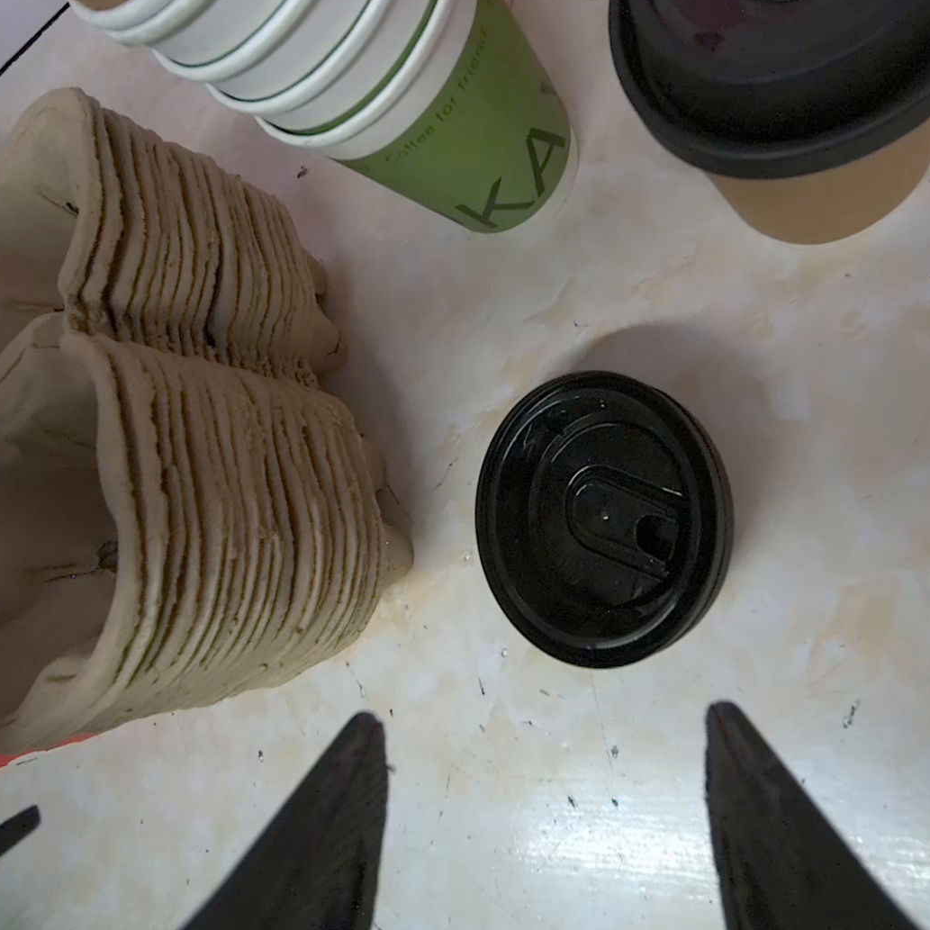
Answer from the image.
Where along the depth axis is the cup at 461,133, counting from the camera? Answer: 0.198m.
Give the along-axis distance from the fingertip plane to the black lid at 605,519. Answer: 0.115m.
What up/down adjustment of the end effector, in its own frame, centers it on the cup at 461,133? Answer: 0.072m up.
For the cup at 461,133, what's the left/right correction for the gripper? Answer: 0.029m to the left.
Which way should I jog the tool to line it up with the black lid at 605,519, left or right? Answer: Right.
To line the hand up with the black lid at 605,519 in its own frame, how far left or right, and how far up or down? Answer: 0.020m to the right, 0.045m down.
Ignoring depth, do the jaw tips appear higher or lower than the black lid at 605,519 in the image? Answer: Lower.
